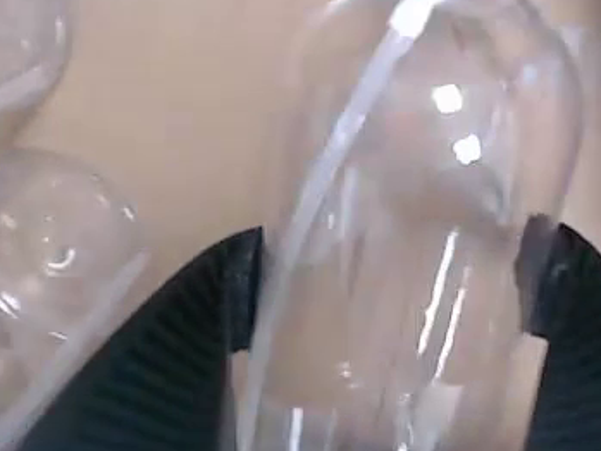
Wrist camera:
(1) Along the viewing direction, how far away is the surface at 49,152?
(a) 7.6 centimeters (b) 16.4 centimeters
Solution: b
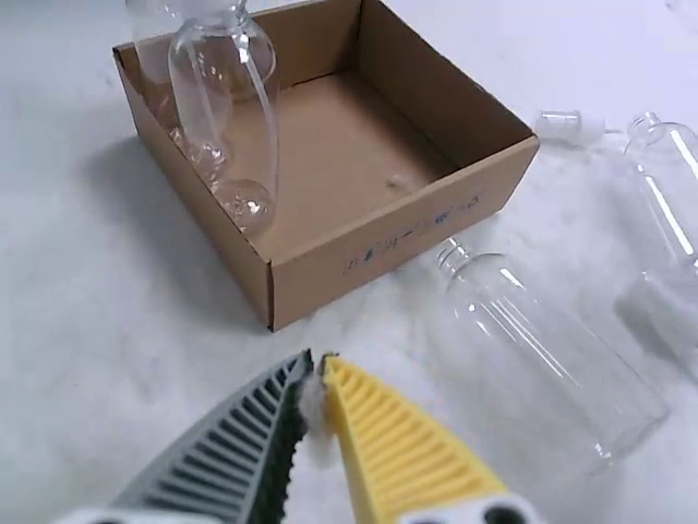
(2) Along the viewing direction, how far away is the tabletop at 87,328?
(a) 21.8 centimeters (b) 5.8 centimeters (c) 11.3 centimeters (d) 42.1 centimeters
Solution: a
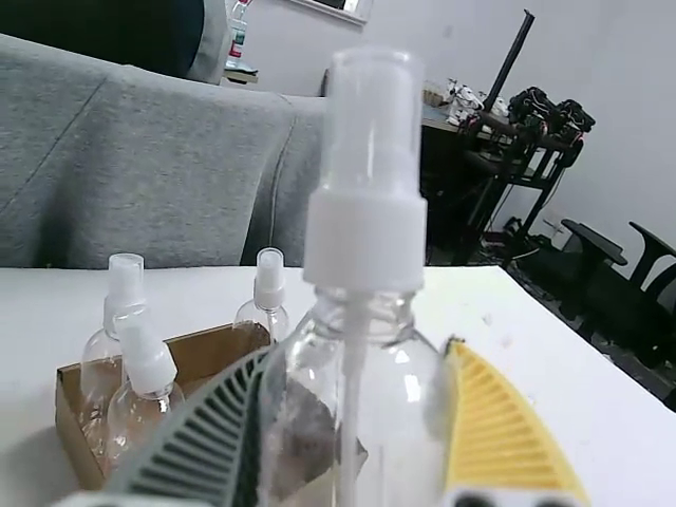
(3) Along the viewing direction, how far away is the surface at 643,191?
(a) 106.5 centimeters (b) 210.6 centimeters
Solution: b
